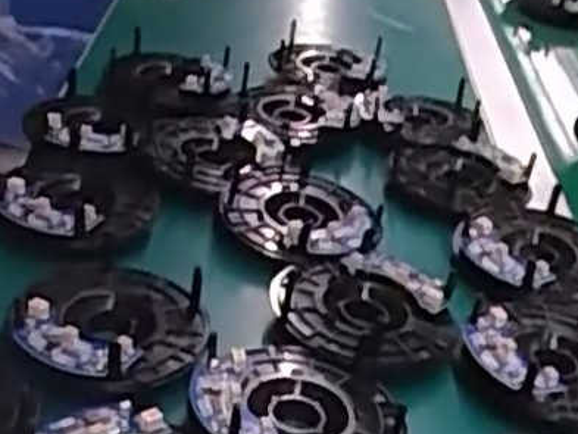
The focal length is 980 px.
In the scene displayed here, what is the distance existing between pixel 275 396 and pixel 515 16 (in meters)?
0.834

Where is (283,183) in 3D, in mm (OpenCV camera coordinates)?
(-4, -22, 653)

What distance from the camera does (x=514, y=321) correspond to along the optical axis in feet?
1.790

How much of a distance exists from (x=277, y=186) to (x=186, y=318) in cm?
16.0

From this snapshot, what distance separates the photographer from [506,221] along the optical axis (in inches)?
25.45

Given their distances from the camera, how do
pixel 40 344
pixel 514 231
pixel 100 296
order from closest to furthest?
pixel 40 344 → pixel 100 296 → pixel 514 231

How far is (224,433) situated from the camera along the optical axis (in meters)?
0.432

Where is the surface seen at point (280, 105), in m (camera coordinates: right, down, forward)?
(-0.007, -0.086, 0.762)

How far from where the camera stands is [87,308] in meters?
0.512

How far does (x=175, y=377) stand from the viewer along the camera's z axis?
480 millimetres

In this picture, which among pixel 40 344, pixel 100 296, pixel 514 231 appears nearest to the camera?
pixel 40 344

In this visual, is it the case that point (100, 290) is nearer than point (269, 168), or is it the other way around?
point (100, 290)

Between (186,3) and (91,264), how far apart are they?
59.4cm

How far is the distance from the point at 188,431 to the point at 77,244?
0.163 metres

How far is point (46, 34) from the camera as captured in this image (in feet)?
7.318

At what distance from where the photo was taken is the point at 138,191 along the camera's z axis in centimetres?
62.6

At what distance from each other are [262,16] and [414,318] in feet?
3.013

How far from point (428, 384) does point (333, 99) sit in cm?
29.9

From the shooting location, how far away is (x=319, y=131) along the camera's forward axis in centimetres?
73.0

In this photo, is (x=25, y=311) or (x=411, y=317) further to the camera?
(x=411, y=317)

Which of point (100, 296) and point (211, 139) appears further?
point (211, 139)

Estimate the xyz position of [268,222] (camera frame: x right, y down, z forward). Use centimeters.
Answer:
(-1.3, 0.4, 61.3)

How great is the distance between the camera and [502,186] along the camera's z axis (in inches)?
27.83
